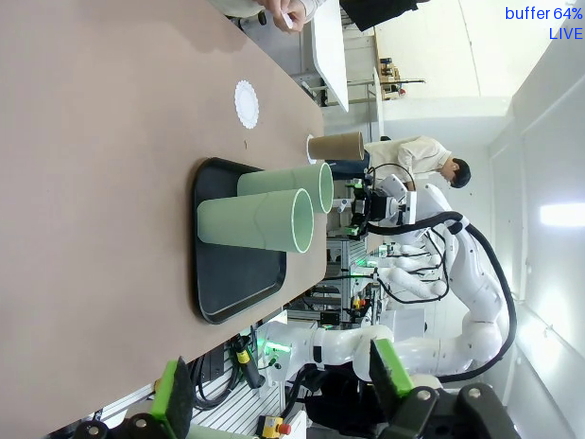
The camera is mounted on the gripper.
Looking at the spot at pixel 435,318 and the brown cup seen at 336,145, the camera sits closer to the brown cup seen at 336,145.
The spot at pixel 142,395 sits 0.55 meters from the camera.
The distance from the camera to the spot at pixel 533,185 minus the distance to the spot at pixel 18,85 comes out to 2.49 meters.
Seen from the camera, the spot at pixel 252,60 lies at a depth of 0.66 meters.
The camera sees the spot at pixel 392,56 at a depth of 3.38 meters.
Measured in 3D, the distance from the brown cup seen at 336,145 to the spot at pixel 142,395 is 0.81 meters.
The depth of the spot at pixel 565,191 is 2.17 meters.
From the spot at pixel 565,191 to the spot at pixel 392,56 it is 2.27 meters.
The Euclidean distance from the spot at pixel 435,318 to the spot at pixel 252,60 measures 3.51 meters.
